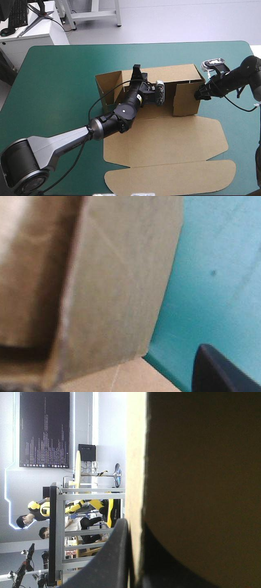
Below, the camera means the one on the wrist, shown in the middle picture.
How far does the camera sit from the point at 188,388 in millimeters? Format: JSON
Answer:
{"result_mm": 240}
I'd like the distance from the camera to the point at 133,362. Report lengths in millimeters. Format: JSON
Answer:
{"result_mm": 247}
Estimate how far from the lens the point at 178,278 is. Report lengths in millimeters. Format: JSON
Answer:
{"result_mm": 240}
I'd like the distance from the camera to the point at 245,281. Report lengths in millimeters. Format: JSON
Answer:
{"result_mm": 231}
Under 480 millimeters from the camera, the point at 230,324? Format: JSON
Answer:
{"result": true}
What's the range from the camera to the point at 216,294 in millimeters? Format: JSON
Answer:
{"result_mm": 235}
